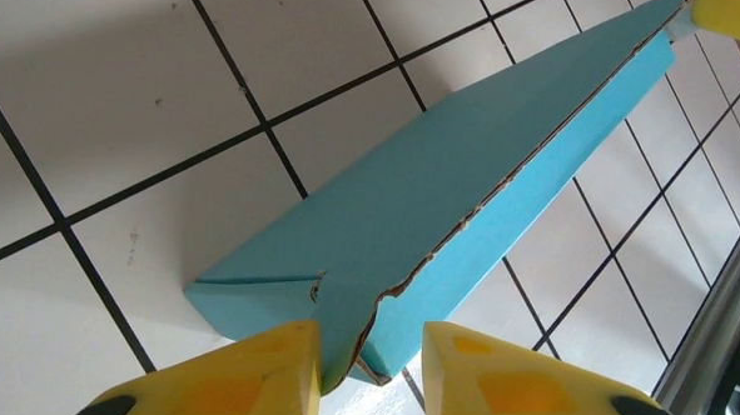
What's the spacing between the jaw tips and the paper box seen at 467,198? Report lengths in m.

0.04 m

